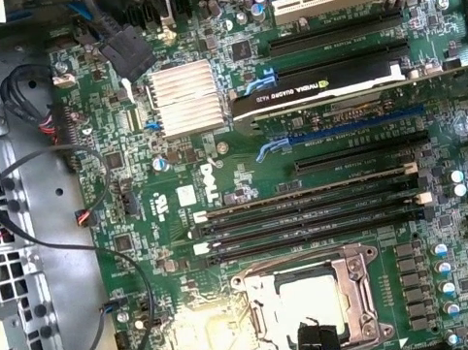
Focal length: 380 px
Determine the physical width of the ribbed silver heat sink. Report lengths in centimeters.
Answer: 4.2 cm
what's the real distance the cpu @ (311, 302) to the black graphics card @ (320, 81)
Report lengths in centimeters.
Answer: 14.3 cm
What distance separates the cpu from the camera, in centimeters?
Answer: 26.1 cm
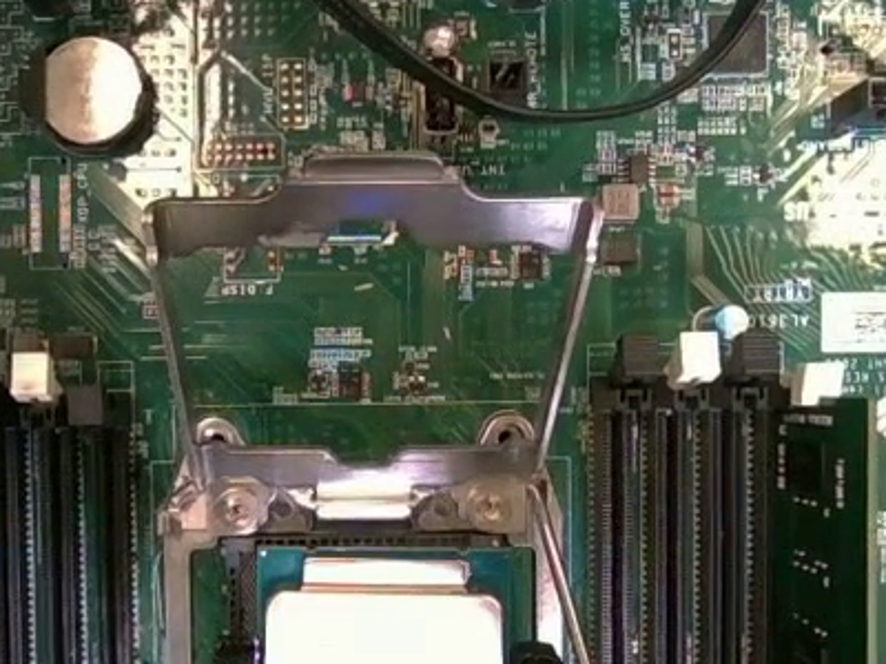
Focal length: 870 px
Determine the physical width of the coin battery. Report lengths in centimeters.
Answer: 2.3 cm
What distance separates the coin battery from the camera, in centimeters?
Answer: 16.2 cm
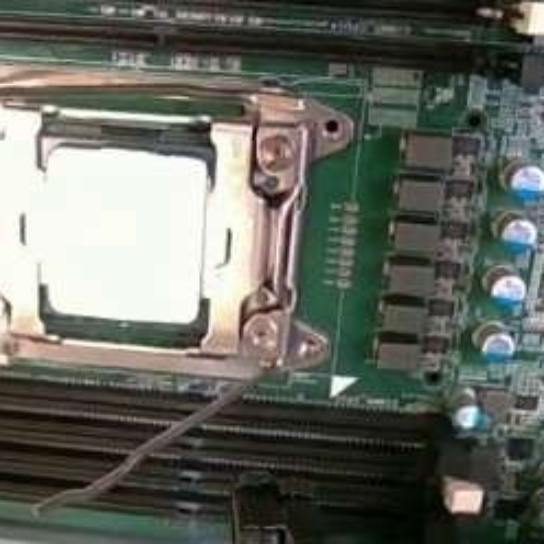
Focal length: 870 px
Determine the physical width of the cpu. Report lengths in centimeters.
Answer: 4.3 cm
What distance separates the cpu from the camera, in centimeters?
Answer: 21.0 cm
